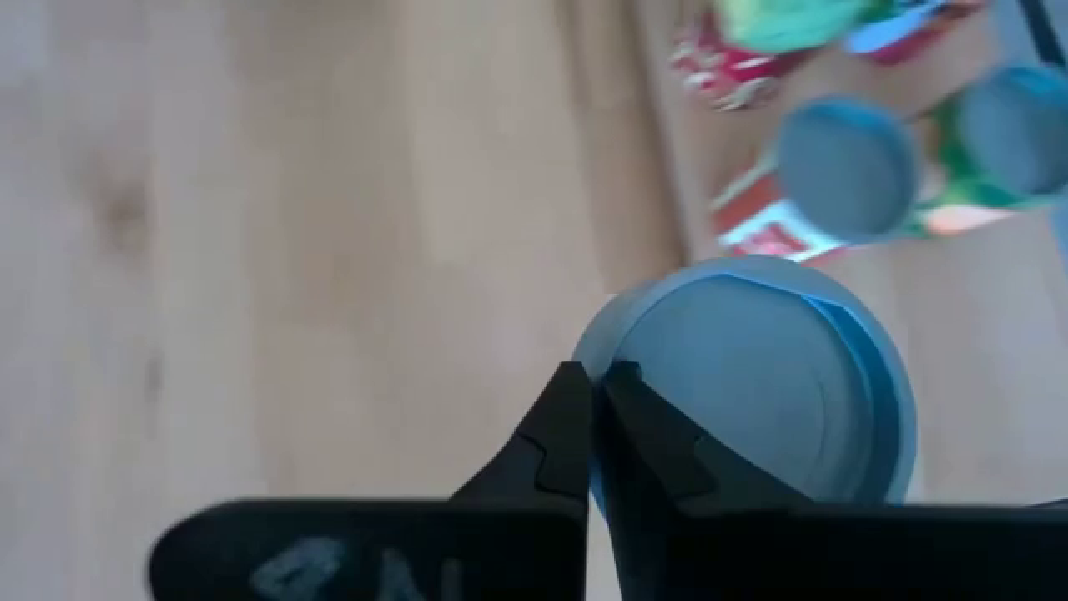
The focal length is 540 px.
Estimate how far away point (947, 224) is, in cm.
26.7
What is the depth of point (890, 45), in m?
0.285
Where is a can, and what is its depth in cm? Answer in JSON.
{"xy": [821, 199], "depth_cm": 21.9}
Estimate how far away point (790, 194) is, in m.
0.217
